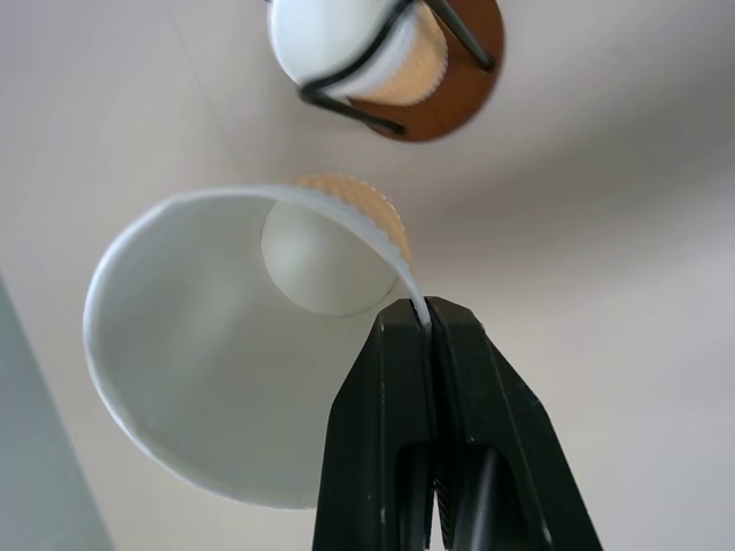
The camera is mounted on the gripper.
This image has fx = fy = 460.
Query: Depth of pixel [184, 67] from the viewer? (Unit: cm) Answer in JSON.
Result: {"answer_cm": 36.0}
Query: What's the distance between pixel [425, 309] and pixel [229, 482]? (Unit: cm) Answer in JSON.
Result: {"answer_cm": 5.2}
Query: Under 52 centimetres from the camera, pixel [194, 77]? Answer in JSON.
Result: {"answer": true}
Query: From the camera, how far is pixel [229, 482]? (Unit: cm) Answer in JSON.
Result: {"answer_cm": 9.0}
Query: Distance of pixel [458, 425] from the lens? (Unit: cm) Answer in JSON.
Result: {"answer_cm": 6.1}
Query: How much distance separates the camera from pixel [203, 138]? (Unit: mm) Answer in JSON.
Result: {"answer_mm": 366}
